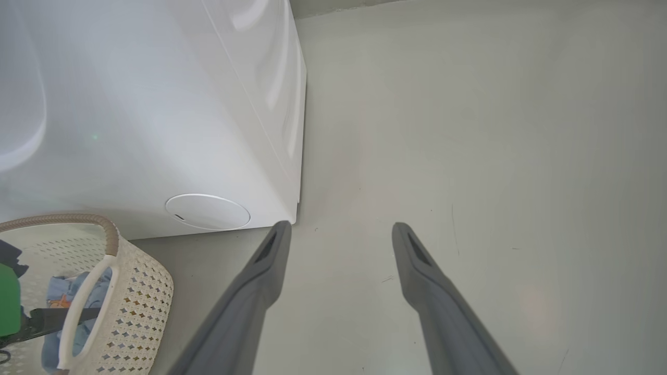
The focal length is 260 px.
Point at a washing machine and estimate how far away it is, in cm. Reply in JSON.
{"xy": [131, 103], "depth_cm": 19.5}
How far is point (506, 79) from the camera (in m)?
0.52
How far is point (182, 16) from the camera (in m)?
0.16
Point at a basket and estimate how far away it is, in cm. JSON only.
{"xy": [140, 291], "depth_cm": 30.5}
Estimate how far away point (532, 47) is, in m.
0.56
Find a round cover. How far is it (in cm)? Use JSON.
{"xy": [207, 212], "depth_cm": 34.0}
